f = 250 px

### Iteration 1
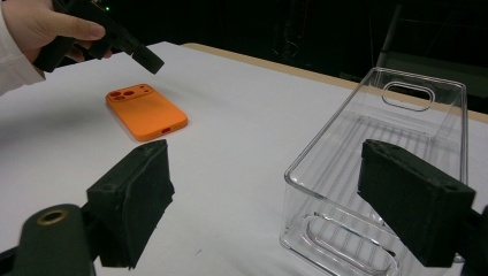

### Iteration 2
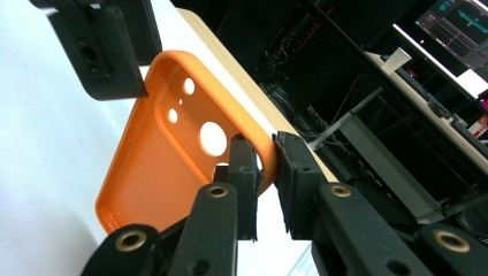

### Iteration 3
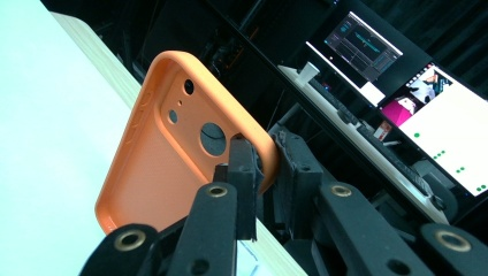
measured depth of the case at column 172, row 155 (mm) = 128
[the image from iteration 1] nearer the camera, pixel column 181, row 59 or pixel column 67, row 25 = pixel column 67, row 25
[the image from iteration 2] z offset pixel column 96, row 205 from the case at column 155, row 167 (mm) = 41
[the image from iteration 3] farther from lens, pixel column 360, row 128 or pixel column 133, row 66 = pixel column 133, row 66
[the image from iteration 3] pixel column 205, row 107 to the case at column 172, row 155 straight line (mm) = 39
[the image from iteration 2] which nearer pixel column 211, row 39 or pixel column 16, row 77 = pixel column 16, row 77
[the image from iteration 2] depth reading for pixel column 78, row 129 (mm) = 252
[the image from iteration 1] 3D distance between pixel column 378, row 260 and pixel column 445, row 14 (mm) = 1745
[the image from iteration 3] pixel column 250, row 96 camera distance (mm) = 1830
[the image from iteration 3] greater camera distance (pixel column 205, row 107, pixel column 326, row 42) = pixel column 326, row 42
